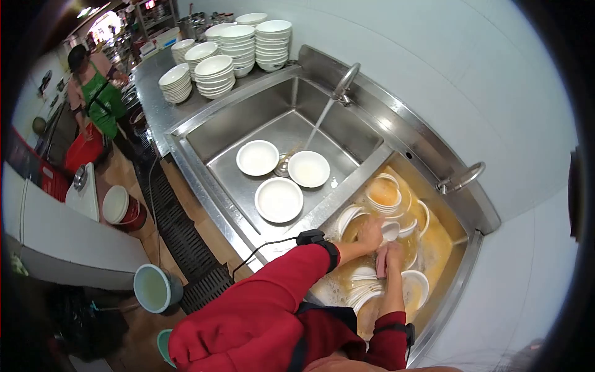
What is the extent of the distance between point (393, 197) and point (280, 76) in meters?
0.729

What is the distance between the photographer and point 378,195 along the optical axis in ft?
2.193

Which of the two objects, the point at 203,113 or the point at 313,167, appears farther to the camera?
the point at 313,167

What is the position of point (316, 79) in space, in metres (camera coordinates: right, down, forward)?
(0.118, -0.581, 0.838)

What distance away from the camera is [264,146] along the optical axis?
78.5cm

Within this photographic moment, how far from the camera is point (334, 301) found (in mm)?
505

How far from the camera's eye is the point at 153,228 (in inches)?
49.88

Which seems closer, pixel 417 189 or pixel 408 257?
pixel 408 257

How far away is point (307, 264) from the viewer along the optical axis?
308 millimetres

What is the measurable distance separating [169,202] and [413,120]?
173.9 cm

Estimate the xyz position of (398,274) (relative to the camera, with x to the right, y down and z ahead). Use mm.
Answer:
(294, 227, 439)

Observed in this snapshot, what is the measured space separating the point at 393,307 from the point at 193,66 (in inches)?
48.18

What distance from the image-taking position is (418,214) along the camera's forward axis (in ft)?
2.181

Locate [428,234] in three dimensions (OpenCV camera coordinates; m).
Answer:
(0.545, 0.165, 0.612)

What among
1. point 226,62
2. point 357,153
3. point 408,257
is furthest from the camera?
point 357,153

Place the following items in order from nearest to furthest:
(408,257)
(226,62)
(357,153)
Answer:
(408,257) < (226,62) < (357,153)

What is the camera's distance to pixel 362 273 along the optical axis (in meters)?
0.548

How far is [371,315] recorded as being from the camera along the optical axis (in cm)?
50.5

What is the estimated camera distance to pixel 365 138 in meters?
0.758

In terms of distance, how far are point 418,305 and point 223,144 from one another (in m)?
1.072

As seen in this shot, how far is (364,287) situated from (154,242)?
154.0 centimetres

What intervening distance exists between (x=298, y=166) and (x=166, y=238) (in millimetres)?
1249

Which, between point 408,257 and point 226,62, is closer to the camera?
point 408,257
